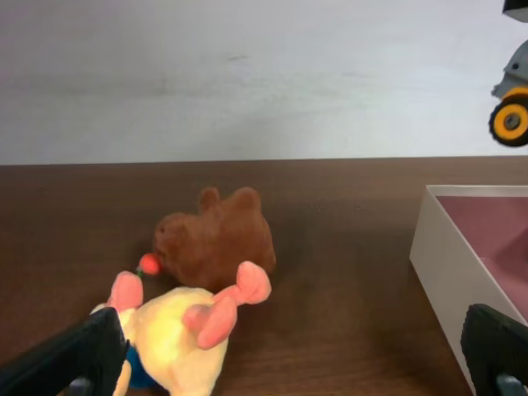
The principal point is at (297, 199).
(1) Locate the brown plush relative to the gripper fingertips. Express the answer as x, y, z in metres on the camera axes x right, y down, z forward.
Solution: (-0.076, 0.004, 0.228)
